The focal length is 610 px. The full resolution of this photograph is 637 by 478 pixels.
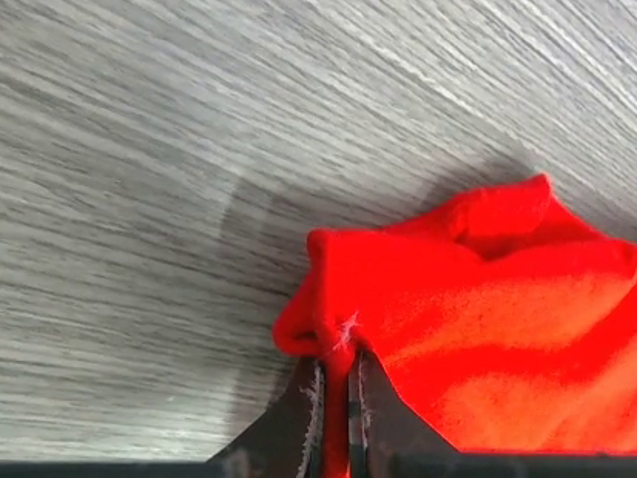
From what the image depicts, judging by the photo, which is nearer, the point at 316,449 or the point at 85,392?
the point at 316,449

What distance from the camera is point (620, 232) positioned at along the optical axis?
0.207 m

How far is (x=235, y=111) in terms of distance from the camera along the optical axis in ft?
0.422

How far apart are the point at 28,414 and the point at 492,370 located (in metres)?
0.122

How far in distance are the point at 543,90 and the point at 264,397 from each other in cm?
11.4

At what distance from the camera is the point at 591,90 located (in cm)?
17.9

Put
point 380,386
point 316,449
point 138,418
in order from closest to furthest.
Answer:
point 316,449 < point 380,386 < point 138,418

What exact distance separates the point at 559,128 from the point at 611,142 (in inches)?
1.04

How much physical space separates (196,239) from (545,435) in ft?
0.449

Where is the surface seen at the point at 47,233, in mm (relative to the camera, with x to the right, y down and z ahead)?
(-51, -1, 117)

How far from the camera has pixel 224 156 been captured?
0.427 ft

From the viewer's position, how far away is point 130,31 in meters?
0.115

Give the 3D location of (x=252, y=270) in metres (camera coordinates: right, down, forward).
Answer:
(-0.015, 0.008, 0.141)

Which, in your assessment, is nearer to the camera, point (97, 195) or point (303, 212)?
point (97, 195)

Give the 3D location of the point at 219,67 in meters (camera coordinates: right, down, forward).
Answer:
(-0.019, -0.034, 0.124)

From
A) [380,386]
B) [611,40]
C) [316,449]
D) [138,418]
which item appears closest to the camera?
[316,449]

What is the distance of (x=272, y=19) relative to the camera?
12.7 cm

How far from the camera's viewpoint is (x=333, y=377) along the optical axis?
0.421 ft

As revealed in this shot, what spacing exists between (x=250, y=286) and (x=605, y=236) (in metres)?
0.131

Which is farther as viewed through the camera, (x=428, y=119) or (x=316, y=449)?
(x=428, y=119)

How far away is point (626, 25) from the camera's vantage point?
0.178 metres

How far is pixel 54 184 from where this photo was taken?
116 millimetres

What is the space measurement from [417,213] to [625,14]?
0.089 meters
